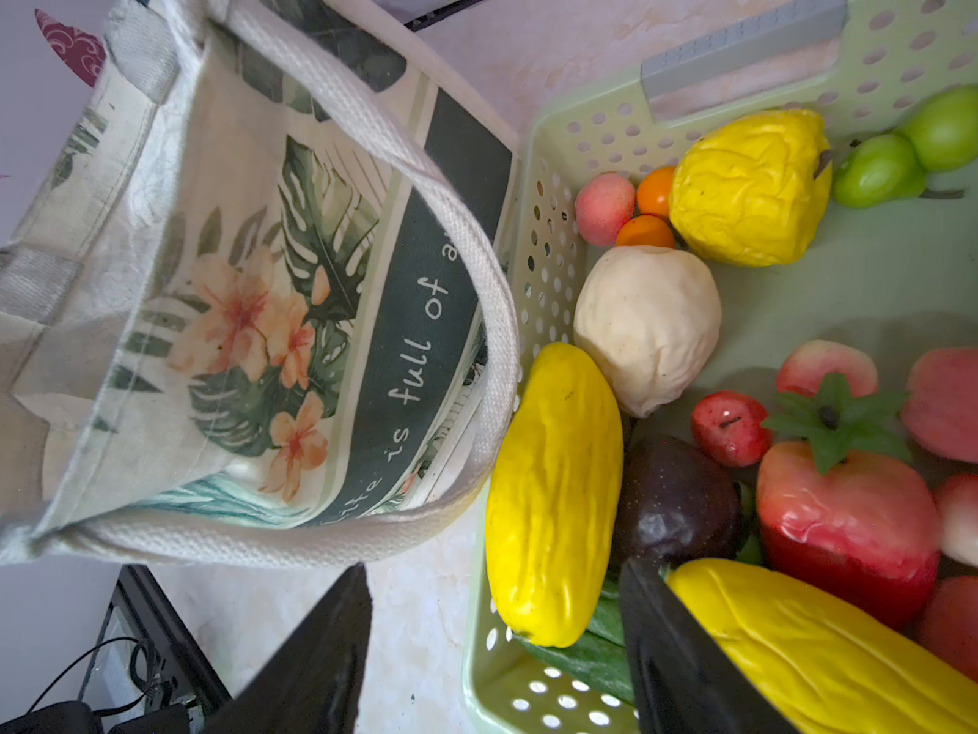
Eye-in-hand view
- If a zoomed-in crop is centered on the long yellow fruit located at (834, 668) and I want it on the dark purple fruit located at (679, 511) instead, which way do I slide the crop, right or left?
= left
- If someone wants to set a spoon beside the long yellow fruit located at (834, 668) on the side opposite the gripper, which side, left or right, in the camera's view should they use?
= right
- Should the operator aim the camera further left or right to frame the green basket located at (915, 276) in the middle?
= right
